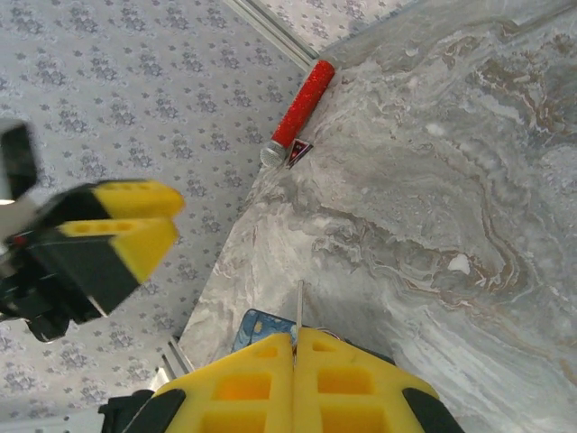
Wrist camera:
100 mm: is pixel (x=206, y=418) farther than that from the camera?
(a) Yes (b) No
(b)

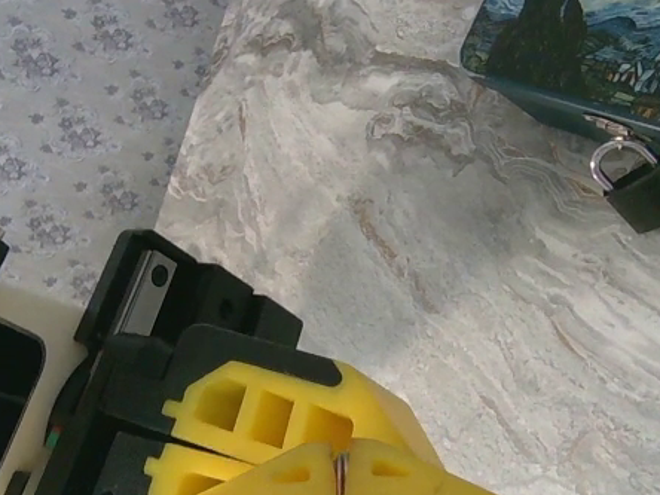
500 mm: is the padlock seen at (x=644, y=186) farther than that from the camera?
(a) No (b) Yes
(a)

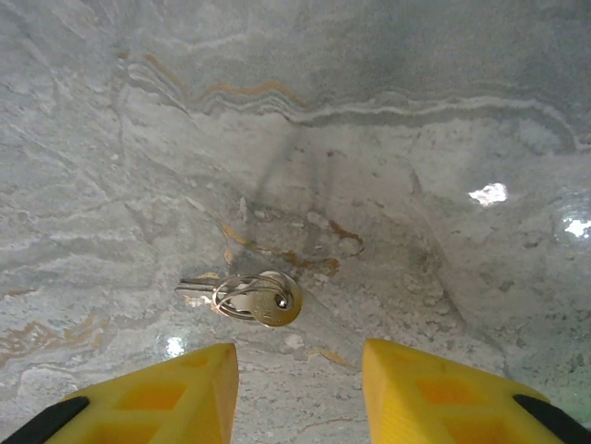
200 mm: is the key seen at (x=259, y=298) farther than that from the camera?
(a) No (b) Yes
(a)

